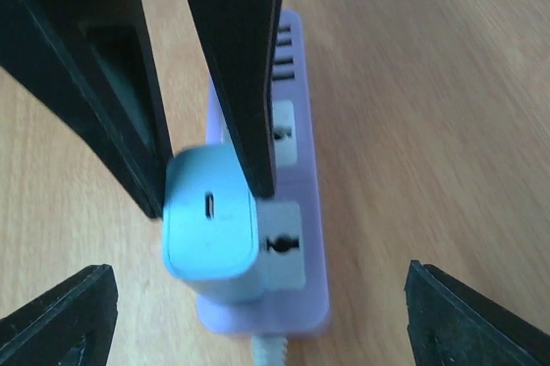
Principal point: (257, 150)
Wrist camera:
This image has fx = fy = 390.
1. From the spot where the gripper fingertips meet, where is the plug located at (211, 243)? I want three numbers in cm, along the camera axes x right, y down, z forward.
-1.3, -0.8, 1.2
2. In the camera's frame, with x right, y down, z forward, what is the (x, y, z) position of the purple socket strip in cm?
1.4, 5.7, 13.5
